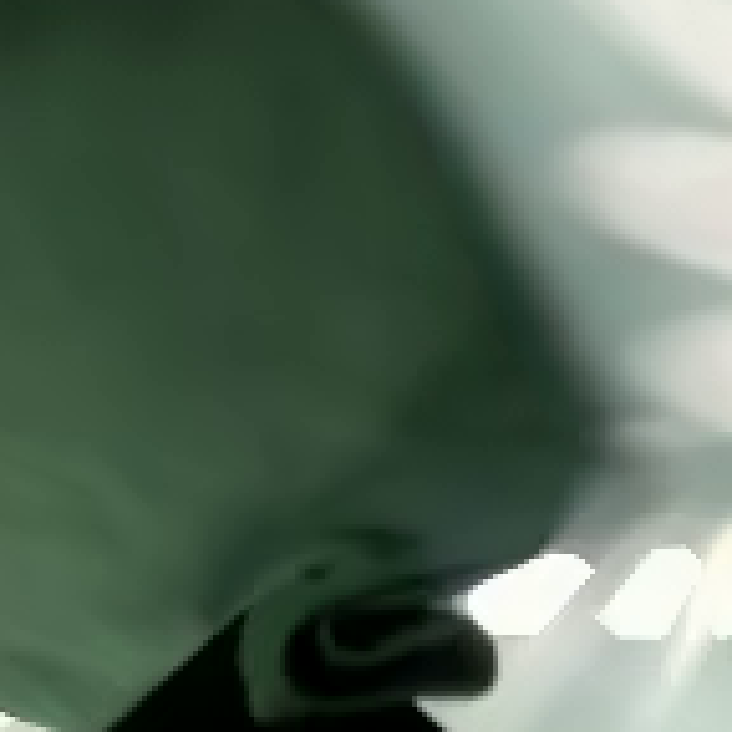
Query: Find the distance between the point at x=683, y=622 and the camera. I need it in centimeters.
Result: 16.6 centimeters
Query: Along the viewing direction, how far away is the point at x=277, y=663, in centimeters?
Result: 17.0 centimeters
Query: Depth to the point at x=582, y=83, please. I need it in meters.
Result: 0.132 meters
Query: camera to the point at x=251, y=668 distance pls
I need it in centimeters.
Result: 16.6 centimeters
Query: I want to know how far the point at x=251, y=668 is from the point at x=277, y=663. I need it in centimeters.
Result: 0.5 centimeters
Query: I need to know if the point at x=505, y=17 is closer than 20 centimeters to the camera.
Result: yes
